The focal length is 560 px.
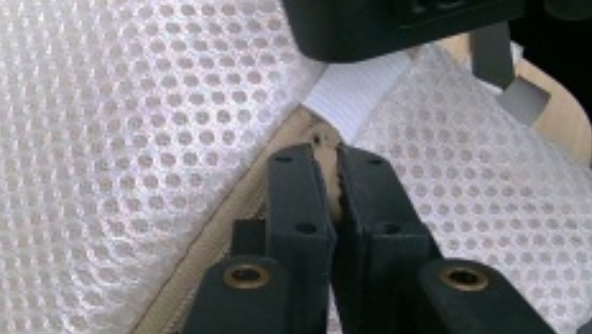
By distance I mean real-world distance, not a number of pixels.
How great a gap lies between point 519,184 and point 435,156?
2.4 cm

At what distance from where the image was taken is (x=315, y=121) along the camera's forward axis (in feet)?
0.474

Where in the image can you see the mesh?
(6, 118)

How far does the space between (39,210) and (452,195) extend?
0.103 m

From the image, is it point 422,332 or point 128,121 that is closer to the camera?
point 422,332

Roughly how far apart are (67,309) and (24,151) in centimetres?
4.3

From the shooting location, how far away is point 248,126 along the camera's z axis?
0.473ft

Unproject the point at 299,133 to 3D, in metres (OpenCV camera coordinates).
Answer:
(0.001, -0.008, 0.144)

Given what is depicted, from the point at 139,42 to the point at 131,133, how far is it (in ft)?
0.087

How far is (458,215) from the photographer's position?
0.140 metres

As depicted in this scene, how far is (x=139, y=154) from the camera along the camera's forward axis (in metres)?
0.141

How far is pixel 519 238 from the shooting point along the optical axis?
13.9 centimetres

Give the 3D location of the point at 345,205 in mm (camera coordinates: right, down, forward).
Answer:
(8, 7, 95)

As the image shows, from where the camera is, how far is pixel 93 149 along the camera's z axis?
14.2 cm

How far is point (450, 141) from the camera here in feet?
0.484

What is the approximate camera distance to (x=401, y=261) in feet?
0.265

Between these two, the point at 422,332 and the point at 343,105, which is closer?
the point at 422,332
